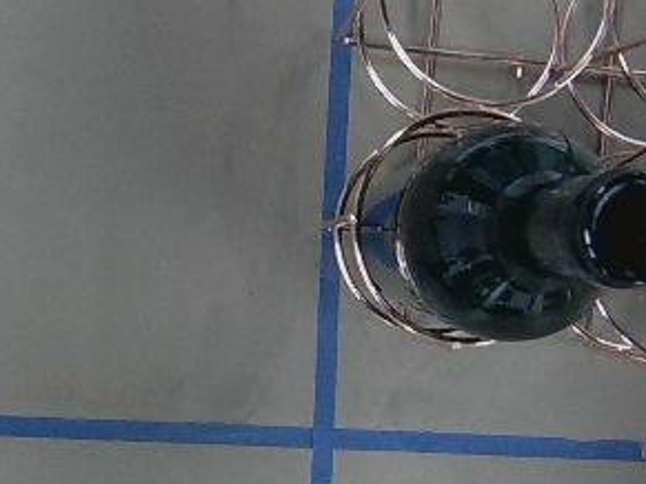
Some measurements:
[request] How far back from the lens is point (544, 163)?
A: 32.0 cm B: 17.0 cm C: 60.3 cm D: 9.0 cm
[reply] A
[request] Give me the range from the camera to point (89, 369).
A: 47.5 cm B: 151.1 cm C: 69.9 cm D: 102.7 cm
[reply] A
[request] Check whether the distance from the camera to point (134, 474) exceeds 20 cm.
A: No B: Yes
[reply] B
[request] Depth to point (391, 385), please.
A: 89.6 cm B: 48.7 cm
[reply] B
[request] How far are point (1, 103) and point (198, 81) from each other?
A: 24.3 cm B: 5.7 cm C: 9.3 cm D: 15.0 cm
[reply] C
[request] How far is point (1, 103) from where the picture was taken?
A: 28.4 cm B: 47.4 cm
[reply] B
